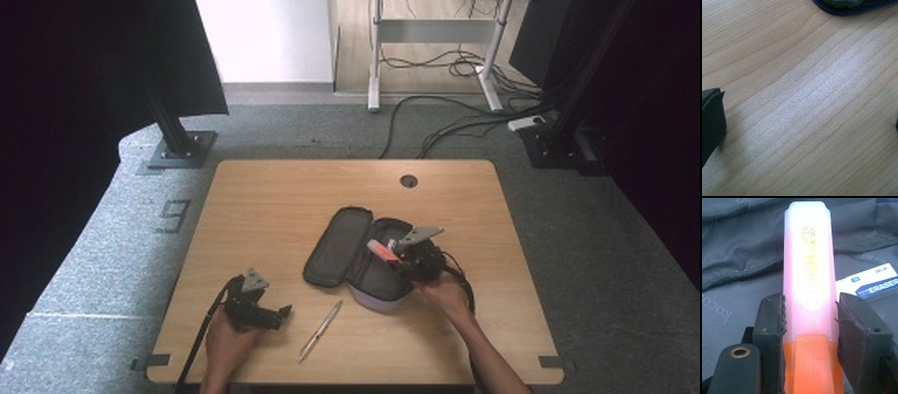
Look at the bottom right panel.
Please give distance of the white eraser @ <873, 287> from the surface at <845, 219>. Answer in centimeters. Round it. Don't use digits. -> six centimetres
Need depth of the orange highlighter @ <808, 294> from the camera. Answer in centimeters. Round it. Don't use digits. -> nine centimetres
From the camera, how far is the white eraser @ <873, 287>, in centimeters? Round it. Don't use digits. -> fifteen centimetres
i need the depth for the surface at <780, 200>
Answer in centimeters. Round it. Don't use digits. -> sixteen centimetres
